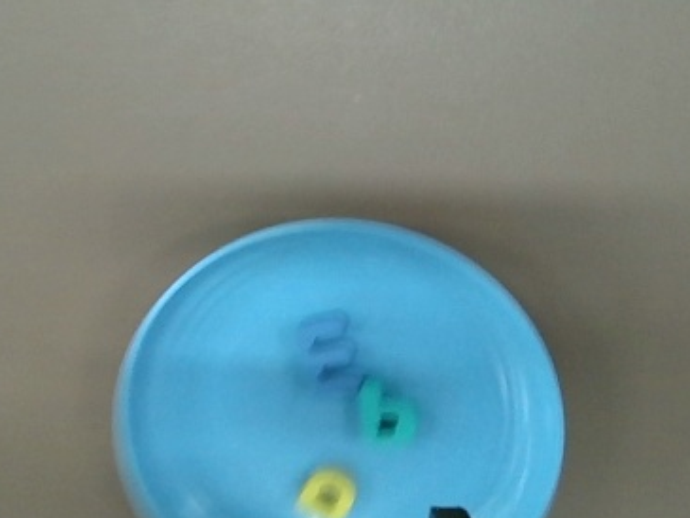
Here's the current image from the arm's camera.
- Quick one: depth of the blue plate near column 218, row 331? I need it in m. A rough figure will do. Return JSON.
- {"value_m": 0.34}
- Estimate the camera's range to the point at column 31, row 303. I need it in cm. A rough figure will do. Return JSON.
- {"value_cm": 34}
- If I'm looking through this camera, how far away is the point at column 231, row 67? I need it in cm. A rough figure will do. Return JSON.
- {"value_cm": 31}
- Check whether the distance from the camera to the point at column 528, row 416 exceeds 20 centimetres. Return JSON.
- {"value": true}
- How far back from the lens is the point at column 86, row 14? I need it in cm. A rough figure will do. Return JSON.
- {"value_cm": 31}
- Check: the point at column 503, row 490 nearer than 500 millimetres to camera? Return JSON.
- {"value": true}
